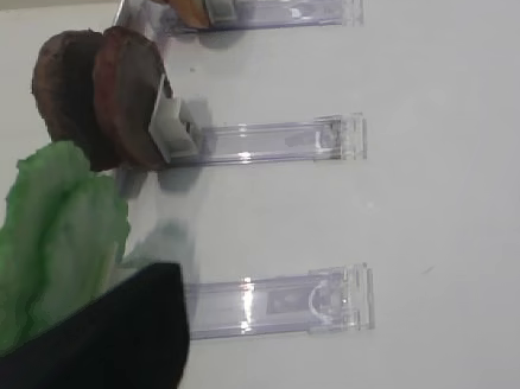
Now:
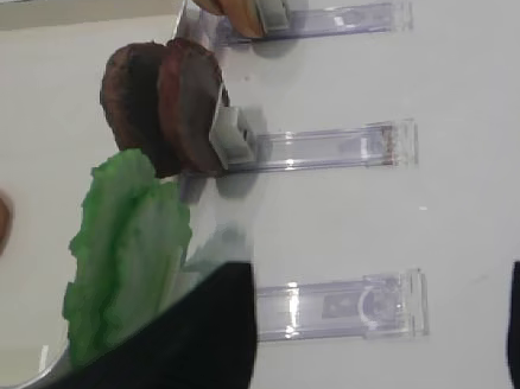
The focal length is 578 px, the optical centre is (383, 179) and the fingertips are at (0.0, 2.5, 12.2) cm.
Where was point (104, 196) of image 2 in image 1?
[30, 189]
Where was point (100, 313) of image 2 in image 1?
[26, 310]
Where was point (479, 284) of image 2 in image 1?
[427, 278]
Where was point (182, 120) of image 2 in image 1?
[119, 111]
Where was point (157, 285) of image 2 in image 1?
[90, 281]
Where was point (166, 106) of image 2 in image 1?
[102, 96]
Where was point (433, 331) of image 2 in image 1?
[379, 325]
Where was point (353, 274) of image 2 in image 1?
[298, 269]
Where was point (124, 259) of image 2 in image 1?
[52, 255]
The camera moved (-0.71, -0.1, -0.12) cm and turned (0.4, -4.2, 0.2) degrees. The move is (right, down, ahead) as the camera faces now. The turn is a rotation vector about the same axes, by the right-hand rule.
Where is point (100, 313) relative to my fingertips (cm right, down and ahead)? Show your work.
In image 1: (26, 310)
Lens distortion: small
Corrected for the turn = (26, 310) rotated by (-0.4, 4.2, -0.2) degrees = (82, 310)
Shift in x = 82 − 100 = -18 px
Pixels from centre = 82 − 383 = -301 px
Depth = (focal length × move right − pixels from centre × move ahead) ÷ shift = (578 × (-0.71) − (-301) × (-0.12)) ÷ (-18) = (-410.38 − 36.12) ÷ (-18) = -446.5 ÷ (-18) = 24.8 cm
Right of the camera ≈ -12.0 cm
Down from the camera ≈ 5.7 cm
From the fingertips = (right, down, depth) − fingertips = (-12.0, 5.7, 24.8) − (0.0, 2.5, 12.2) = (-12.0, 3.2, 12.6) cm
Between the fingers? no
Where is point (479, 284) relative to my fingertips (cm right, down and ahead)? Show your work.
In image 1: (427, 278)
Lens distortion: small
Corrected for the turn = (427, 278) rotated by (-0.4, 4.2, -0.2) degrees = (470, 283)
Shift in x = 470 − 479 = -9 px, too small to triangulate
Estimated depth ≈ 34.9 cm
Right of the camera = (x − centre x) × depth ÷ focal length = (479 − 383) × 34.9 ÷ 578 = 5.8 cm
Down from the camera = (y − centre y) × depth ÷ focal length = (284 − 179) × 34.9 ÷ 578 = 6.3 cm
From the fingertips = (right, down, depth) − fingertips = (5.8, 6.3, 34.9) − (0.0, 2.5, 12.2) = (5.8, 3.8, 22.7) cm
Between the fingers? no
